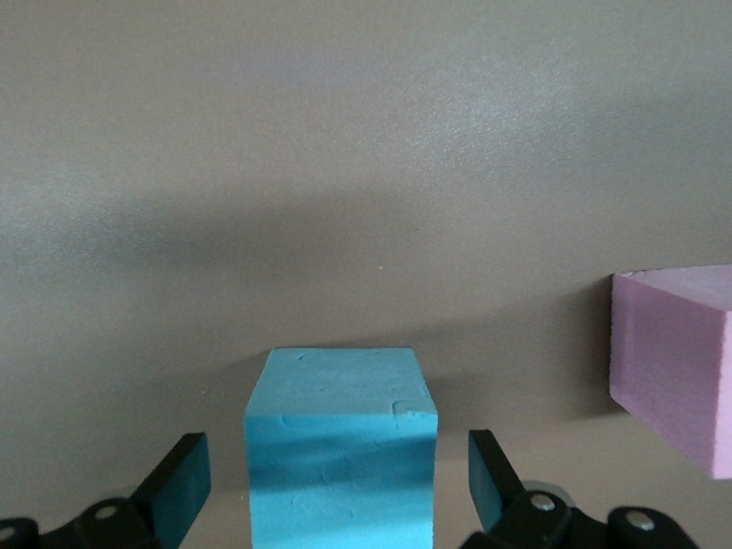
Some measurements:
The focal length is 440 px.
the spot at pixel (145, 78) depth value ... 7 inches.
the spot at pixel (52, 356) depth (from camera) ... 7 inches.
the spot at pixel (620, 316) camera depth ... 7 inches.
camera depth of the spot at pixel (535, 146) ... 7 inches.
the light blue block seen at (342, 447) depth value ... 5 inches.
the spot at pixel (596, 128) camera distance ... 7 inches.
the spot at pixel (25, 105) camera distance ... 7 inches.
